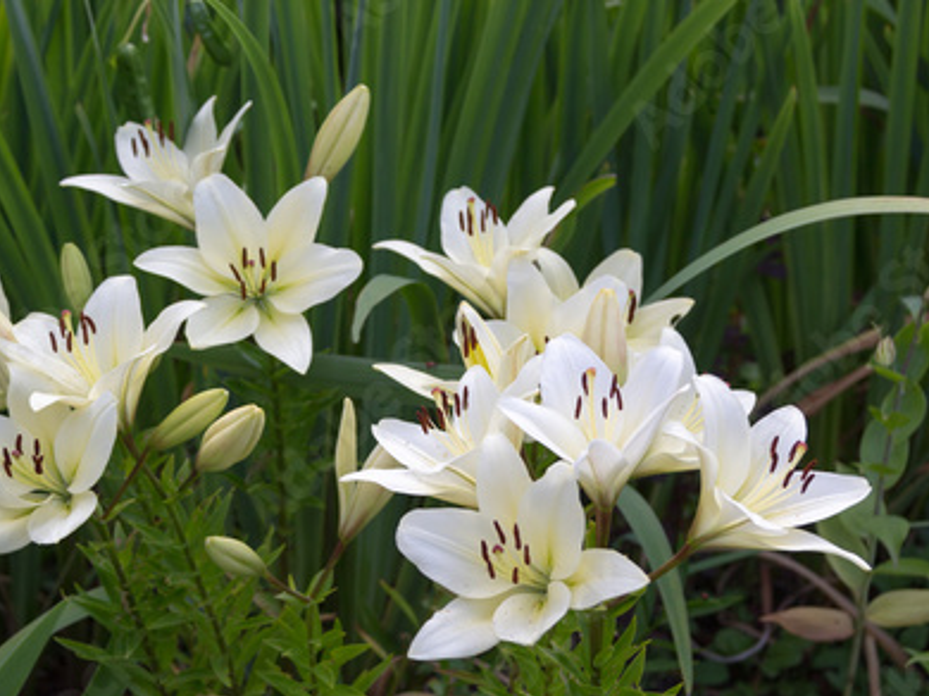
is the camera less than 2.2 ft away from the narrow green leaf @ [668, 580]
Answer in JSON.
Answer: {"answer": false}
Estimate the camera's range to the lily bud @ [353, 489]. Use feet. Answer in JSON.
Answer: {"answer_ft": 4.3}
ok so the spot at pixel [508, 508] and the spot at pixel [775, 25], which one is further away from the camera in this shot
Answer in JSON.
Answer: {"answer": "spot at pixel [775, 25]"}
